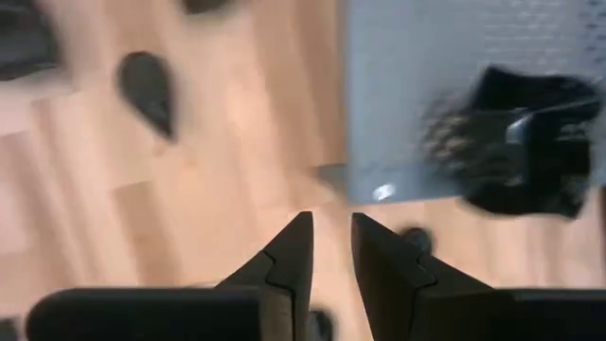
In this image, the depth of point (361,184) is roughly 20.9 centimeters.
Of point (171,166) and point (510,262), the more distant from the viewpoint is point (510,262).
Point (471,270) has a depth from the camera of 38.2 centimeters.
